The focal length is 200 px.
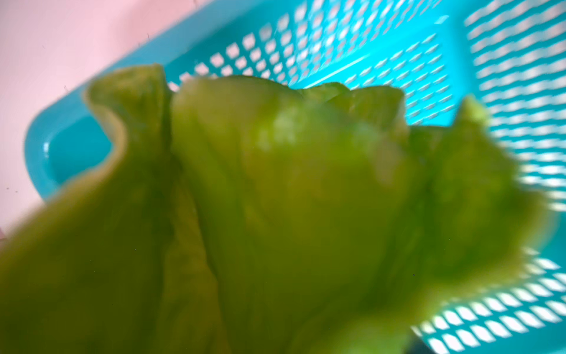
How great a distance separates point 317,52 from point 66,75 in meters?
0.261

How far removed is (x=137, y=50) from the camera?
0.101 m

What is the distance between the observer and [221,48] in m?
0.110

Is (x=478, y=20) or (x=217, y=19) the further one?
(x=478, y=20)

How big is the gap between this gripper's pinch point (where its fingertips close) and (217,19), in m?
0.125

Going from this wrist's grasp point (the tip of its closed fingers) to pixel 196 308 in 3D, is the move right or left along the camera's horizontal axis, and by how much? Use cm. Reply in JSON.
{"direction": "left", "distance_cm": 3.2}

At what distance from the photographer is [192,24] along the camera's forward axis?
0.097 meters

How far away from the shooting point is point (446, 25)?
0.170 metres

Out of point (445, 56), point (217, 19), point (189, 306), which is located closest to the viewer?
point (189, 306)

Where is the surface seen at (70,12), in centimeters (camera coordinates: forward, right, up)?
(19.5, -21.3, 14.9)

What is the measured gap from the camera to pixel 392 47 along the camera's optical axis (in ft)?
0.589

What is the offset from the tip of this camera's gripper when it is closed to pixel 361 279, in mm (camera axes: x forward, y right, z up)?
(-18, 30, 13)

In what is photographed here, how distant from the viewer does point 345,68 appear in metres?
0.185

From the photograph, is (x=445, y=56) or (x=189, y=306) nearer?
(x=189, y=306)

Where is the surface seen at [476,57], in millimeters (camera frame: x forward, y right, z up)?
(167, 162, 92)

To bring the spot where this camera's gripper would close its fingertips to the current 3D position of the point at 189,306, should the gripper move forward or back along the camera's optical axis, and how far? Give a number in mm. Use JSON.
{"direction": "back", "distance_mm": 20}

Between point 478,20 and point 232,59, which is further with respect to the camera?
point 478,20

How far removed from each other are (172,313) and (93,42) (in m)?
0.264

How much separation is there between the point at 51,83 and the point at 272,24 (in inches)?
10.28

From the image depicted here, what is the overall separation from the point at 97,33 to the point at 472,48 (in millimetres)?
349

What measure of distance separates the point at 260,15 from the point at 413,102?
167mm

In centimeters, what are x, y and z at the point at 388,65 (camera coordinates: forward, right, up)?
(18.7, 9.8, 9.6)

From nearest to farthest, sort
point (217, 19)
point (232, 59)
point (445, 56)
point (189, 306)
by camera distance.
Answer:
point (189, 306) < point (217, 19) < point (232, 59) < point (445, 56)

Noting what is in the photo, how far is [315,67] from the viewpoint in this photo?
17.3 cm

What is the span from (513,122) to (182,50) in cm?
25.1

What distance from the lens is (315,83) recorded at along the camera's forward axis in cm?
18.9

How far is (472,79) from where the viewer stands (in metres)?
0.175
